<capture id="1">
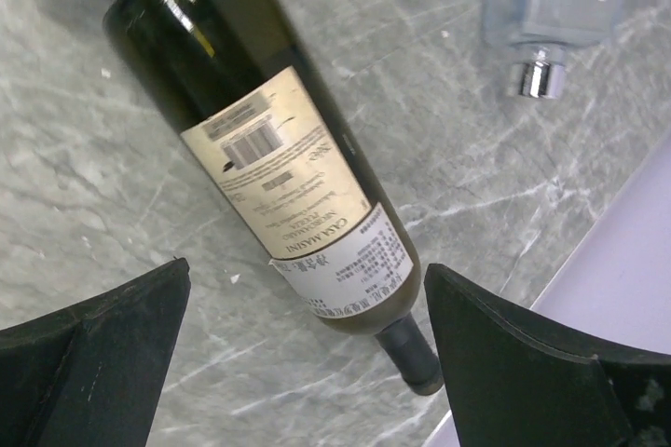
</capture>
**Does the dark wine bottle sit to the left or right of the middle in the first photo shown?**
Left

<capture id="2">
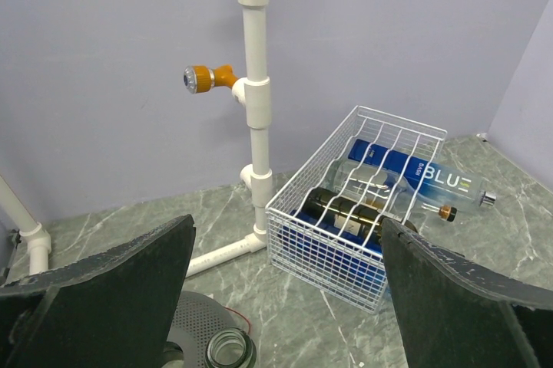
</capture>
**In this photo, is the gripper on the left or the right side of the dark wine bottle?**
Left

